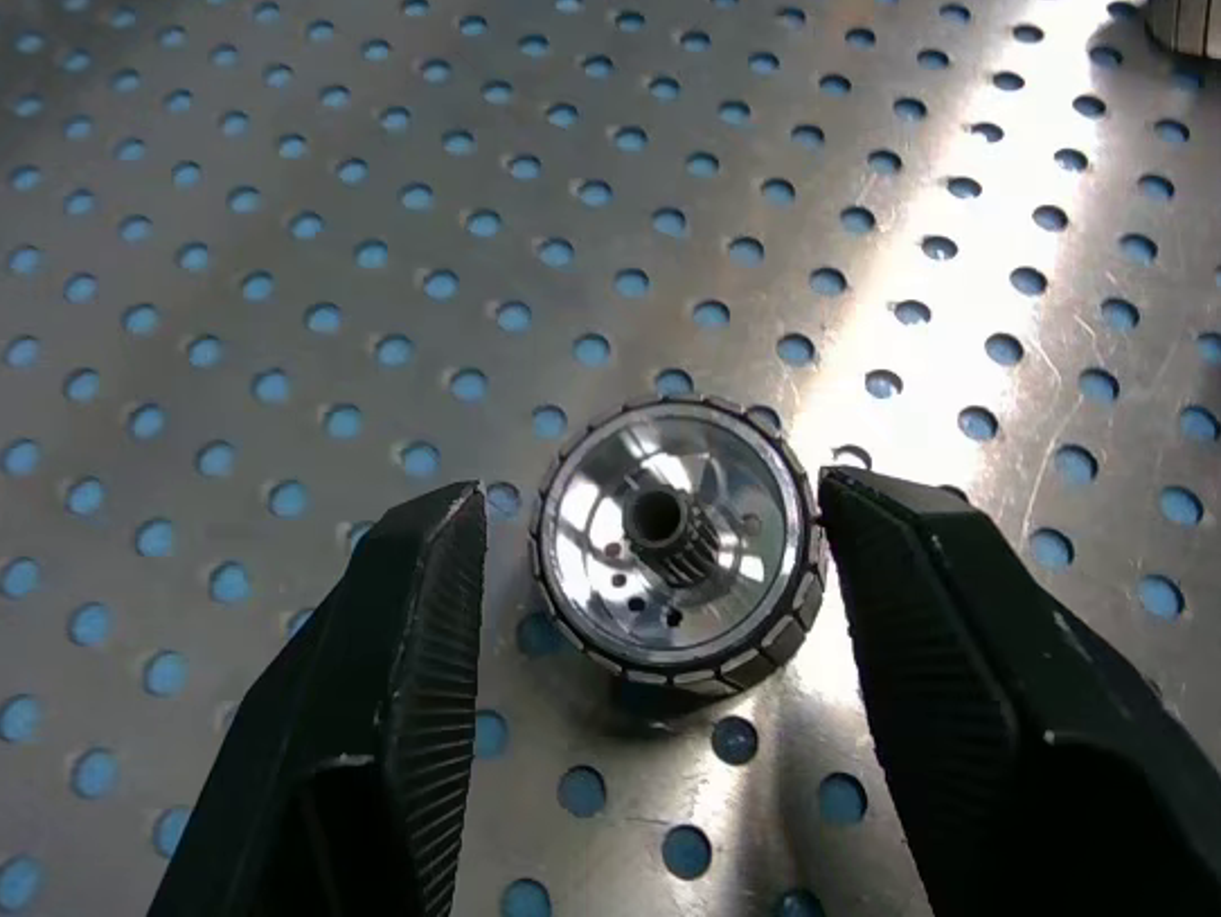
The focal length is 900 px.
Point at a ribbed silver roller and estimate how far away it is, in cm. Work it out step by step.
Position in the image: (674, 539)
Opposite edges: (676, 397), (676, 686)
Size in the image = 686 - 397 = 289 px
True size ≈ 4.2 cm
Depth = focal length · true size / size in the image = 900 · 4.2 / 289 = 13.1 cm
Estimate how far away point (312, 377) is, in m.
0.190
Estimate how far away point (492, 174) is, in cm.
21.4
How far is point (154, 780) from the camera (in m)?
0.150
